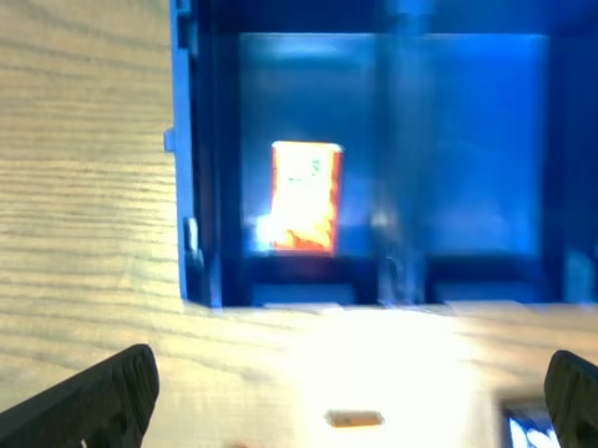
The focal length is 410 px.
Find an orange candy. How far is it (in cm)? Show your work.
Pixel: (304, 197)
Edges: (302, 253), (308, 143)
Size in pixels = √((308 - 302)² + (253 - 143)²) = 110 px
True size ≈ 5.8 cm
Distance = focal length × true size / size in pixels = 410 × 5.8 / 110 = 21.6 cm
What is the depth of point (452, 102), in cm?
24.9
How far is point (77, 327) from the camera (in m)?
0.26
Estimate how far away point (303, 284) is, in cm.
23.9
